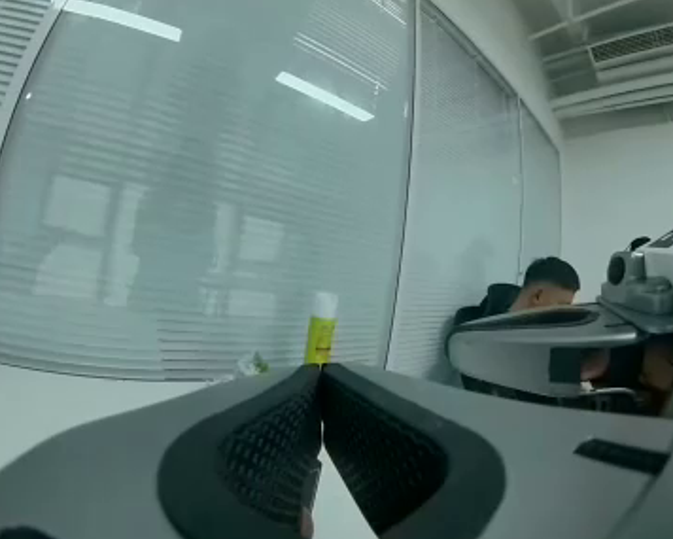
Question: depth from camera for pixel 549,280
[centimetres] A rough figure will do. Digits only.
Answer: 92

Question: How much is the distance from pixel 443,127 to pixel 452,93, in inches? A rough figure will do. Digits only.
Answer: 9

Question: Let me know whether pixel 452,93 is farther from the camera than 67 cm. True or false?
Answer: true

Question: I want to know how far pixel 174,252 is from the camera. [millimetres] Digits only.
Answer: 545

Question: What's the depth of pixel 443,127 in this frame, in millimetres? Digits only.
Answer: 1046

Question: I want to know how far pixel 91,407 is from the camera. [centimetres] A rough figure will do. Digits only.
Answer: 37

